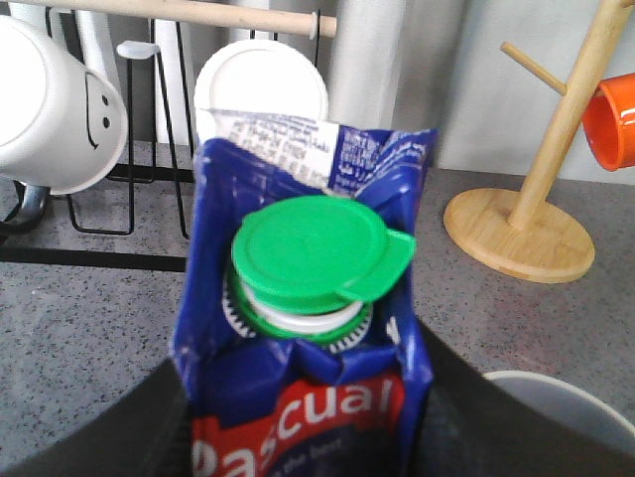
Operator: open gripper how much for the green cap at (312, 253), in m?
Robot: Approximately 0.032 m
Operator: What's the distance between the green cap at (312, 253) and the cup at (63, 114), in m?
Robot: Approximately 0.246 m
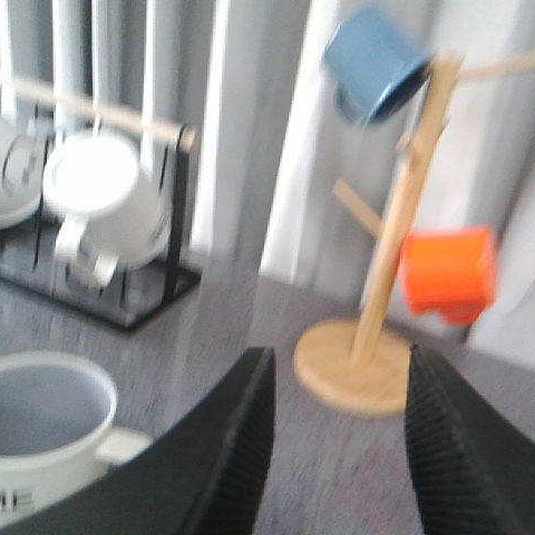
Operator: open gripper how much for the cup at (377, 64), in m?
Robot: Approximately 0.080 m
